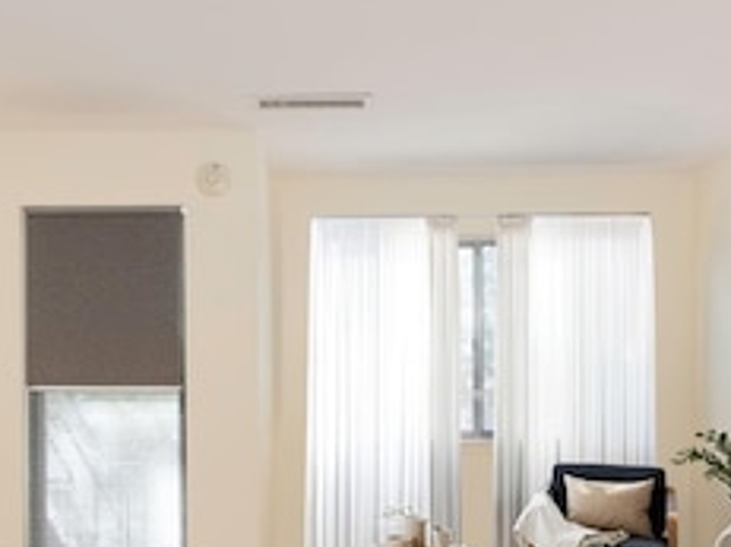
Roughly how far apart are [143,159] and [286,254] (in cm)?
136

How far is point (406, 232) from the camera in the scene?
20.5 feet

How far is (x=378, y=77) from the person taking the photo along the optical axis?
418 cm

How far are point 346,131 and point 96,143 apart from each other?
130 cm

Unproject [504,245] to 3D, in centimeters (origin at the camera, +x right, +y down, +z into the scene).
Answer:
(85, -16, 624)

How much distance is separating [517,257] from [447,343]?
0.69m

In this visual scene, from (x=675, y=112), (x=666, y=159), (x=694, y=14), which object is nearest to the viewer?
(x=694, y=14)

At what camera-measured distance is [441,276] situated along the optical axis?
6195 millimetres

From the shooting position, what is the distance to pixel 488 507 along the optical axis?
20.1 feet

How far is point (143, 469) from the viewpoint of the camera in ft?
16.5

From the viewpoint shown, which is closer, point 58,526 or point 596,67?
point 596,67

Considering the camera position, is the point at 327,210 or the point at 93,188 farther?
the point at 327,210

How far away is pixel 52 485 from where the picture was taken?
4994mm

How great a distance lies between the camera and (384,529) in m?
5.48

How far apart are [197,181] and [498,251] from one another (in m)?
2.13

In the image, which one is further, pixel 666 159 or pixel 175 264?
pixel 666 159

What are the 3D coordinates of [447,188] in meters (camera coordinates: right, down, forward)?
(0.50, -0.52, 6.27)

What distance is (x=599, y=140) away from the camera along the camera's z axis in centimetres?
544

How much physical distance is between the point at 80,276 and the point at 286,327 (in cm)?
150

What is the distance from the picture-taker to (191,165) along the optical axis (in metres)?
5.04

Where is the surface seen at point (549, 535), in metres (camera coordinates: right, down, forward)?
(1.02, 1.49, 5.42)

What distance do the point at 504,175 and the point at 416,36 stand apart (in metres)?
2.67

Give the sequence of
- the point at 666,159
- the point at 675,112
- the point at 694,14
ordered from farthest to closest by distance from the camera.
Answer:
1. the point at 666,159
2. the point at 675,112
3. the point at 694,14
